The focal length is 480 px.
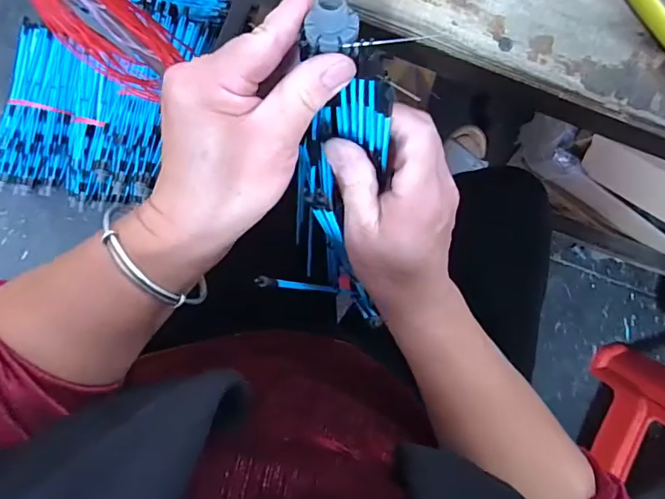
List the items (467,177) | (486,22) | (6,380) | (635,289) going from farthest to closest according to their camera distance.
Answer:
(635,289)
(467,177)
(486,22)
(6,380)

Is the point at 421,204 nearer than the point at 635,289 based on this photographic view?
Yes

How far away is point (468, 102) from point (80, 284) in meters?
0.955

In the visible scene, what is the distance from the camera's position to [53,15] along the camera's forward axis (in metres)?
0.458

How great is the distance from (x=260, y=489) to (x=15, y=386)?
0.121 meters

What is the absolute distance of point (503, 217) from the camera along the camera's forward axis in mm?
483

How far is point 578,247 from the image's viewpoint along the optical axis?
1049 millimetres

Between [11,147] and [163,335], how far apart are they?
76.7cm

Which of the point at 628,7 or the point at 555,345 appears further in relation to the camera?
the point at 555,345

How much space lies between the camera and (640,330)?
3.532 ft

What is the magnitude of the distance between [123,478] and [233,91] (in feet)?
0.471

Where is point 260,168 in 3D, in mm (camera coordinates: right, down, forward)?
(-30, -36, 210)

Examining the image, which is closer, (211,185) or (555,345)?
(211,185)

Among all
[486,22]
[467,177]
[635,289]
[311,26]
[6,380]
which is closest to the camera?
[311,26]

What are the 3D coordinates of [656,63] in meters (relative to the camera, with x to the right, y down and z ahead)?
(0.198, -0.113, 0.263)

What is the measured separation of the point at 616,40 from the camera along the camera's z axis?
262mm

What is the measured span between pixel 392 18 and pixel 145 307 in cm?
20.0

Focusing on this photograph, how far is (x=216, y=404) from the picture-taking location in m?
0.202

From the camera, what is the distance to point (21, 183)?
3.134ft

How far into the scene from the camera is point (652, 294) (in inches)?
42.55

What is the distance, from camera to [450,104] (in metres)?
1.039

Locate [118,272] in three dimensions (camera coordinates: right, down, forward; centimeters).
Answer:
(-9.5, 0.9, 22.9)

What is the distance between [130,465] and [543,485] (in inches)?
8.06
